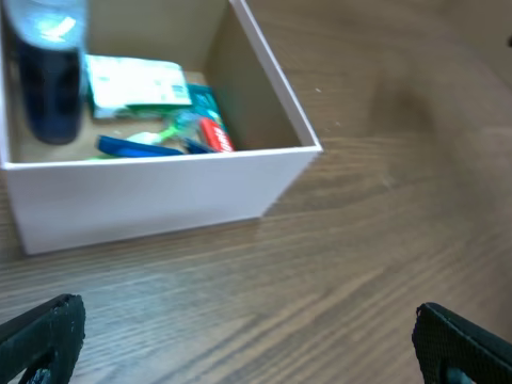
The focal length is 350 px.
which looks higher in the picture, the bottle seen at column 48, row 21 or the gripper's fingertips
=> In the picture, the bottle seen at column 48, row 21 appears higher than the gripper's fingertips.
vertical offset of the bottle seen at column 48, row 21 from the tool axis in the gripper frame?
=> It's 74mm up in the gripper's frame.
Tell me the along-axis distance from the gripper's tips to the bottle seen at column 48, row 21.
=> Something like 154mm.
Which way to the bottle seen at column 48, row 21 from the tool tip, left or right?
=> Left, as far as I can tell.
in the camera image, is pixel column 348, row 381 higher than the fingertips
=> No.
